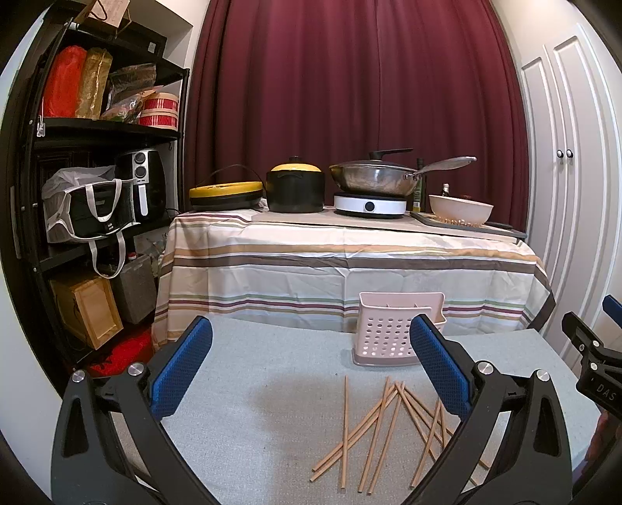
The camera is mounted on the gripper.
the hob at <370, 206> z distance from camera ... 69.4 cm
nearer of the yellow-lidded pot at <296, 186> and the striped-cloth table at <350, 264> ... the striped-cloth table
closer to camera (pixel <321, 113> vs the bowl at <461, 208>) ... the bowl at <461, 208>
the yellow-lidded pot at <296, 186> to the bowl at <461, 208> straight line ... 53.3 cm
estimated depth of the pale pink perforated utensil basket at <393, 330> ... 42.5 cm
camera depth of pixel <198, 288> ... 74.9 cm
